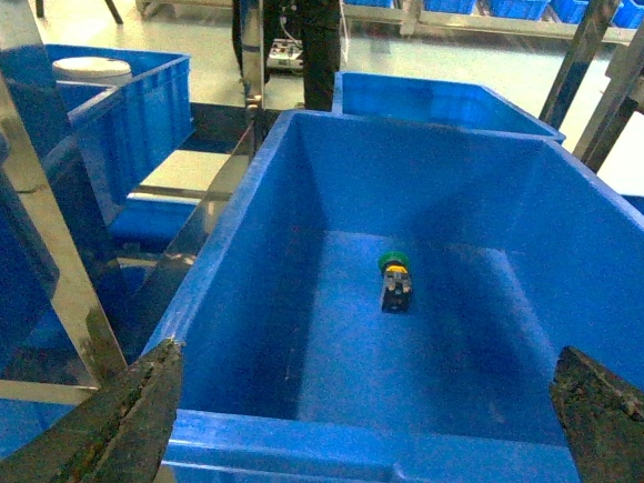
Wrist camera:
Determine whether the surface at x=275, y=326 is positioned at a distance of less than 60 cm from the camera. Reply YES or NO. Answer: YES.
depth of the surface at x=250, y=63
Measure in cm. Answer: I'd say 92.8 cm.
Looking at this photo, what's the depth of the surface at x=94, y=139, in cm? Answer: Maybe 56.1 cm.
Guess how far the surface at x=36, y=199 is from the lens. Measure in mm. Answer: Depth: 257 mm.
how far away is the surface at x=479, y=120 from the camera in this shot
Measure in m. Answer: About 0.963 m.
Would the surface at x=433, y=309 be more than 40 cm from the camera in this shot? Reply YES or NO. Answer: YES.
